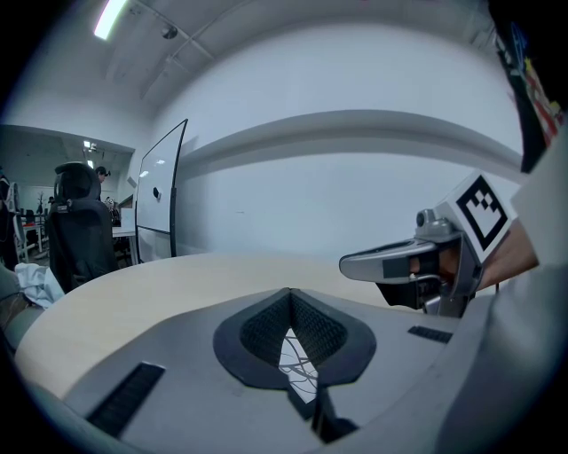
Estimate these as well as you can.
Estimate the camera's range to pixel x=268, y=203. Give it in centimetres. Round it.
about 82cm
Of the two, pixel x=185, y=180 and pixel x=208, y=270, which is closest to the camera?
pixel x=208, y=270
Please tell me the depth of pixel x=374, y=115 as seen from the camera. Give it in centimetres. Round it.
about 48cm
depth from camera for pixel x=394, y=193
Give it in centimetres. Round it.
about 57cm
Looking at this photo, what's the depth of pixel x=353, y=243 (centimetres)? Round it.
about 65cm
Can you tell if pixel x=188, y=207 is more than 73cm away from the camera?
yes
